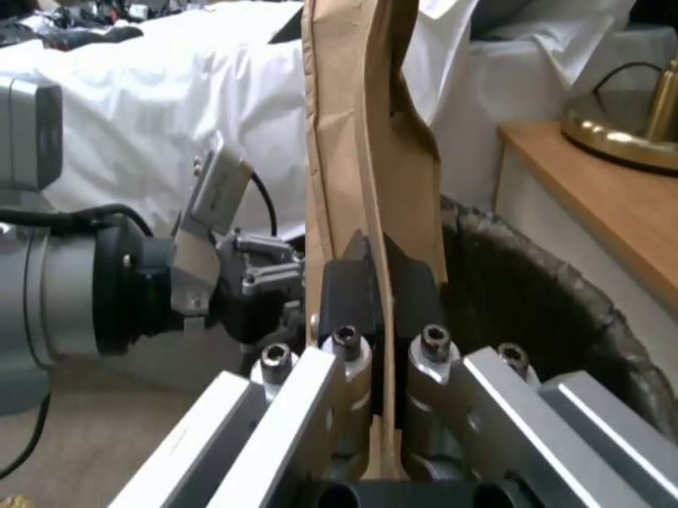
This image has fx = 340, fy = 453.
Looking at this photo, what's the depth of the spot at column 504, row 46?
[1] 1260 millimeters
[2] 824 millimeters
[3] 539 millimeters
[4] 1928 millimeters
[3]
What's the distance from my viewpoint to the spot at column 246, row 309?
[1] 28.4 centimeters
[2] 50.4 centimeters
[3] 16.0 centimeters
[1]
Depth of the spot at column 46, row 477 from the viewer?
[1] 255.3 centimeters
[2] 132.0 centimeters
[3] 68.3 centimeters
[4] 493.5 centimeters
[3]
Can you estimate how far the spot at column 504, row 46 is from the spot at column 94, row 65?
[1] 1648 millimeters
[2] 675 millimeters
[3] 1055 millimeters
[2]
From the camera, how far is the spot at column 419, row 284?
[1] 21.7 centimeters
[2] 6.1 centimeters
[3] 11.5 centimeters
[3]
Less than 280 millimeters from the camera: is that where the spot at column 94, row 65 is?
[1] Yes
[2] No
[2]
